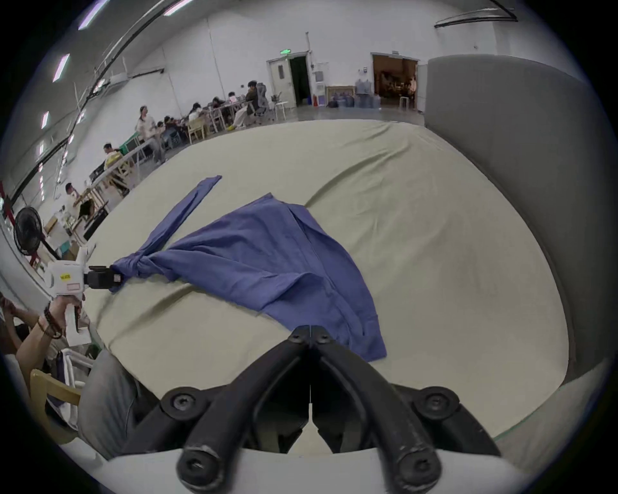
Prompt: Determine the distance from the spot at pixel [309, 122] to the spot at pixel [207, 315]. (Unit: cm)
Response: 117.9 centimetres

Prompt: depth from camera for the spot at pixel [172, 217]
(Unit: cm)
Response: 42.5 centimetres

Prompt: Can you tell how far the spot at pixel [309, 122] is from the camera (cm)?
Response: 99.0 centimetres

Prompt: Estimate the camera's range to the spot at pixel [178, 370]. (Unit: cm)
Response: 18.4 centimetres

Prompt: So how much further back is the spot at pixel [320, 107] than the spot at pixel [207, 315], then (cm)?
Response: 460.0 centimetres

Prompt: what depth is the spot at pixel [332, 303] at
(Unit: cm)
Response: 23.9 centimetres

